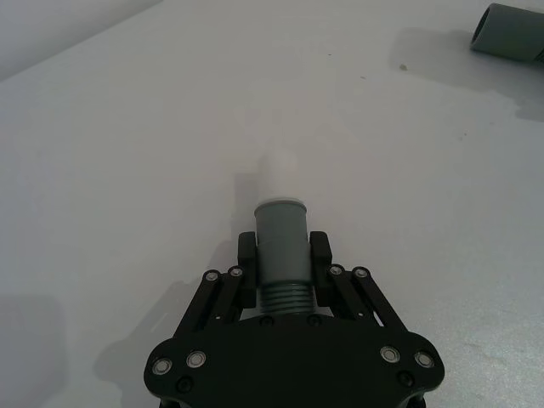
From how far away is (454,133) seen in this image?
23.2 centimetres

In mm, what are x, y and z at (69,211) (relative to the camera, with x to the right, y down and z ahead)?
(-124, 4, 204)

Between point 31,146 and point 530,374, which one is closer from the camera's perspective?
point 530,374

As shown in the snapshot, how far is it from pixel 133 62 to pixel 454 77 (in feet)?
0.844

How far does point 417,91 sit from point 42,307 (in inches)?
11.08

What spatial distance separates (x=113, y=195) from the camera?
0.208 meters

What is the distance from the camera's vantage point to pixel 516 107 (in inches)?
9.83

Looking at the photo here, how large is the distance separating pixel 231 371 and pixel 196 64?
0.240 metres

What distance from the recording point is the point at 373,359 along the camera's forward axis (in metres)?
0.099

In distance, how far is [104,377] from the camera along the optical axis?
16.0cm

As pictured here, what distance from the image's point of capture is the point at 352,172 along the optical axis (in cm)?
21.1

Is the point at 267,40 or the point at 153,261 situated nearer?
the point at 153,261

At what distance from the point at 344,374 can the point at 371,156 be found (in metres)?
0.153

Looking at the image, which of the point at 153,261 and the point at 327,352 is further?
the point at 153,261

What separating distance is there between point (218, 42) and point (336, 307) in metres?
0.239

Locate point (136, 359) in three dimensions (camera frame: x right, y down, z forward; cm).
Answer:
(-6.7, 7.6, 16.5)

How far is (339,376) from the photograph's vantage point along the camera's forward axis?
9.4 cm

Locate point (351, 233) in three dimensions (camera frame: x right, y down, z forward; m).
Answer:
(0.045, 0.016, 0.190)

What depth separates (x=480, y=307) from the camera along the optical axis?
175 millimetres

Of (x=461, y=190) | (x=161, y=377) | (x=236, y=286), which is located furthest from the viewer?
(x=461, y=190)

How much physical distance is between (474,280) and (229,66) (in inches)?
8.86

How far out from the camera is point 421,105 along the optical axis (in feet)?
0.796

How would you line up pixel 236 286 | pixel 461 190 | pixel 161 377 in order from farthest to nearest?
1. pixel 461 190
2. pixel 236 286
3. pixel 161 377
